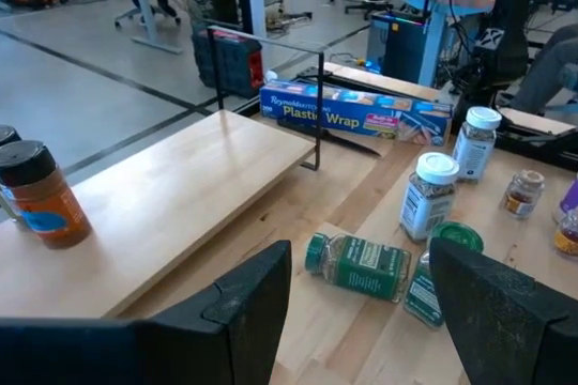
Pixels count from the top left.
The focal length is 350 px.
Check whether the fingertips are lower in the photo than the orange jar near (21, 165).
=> Yes
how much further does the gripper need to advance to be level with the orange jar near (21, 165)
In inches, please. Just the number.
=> 7.3
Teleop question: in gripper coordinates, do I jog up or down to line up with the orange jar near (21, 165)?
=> down
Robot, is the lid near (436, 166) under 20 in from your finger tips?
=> Yes
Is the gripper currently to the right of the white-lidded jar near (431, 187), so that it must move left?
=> No
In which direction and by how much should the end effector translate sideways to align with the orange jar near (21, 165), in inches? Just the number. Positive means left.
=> 10.6
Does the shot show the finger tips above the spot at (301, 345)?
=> Yes
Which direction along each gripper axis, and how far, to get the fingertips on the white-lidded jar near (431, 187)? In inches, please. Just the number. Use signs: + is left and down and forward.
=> [-4.2, 2.6, 10.5]
